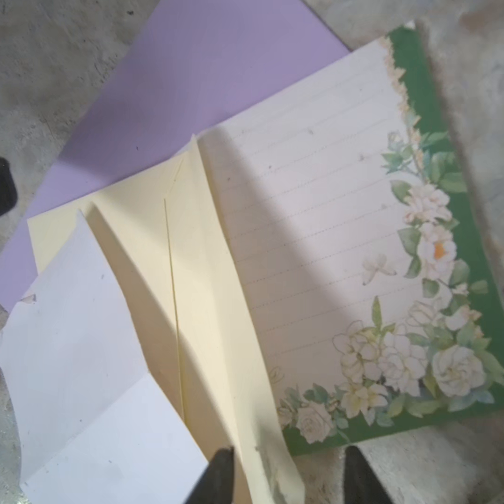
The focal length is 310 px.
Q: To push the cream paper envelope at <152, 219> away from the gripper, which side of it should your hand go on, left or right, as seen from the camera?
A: right
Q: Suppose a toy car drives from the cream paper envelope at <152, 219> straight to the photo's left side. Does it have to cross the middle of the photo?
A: no
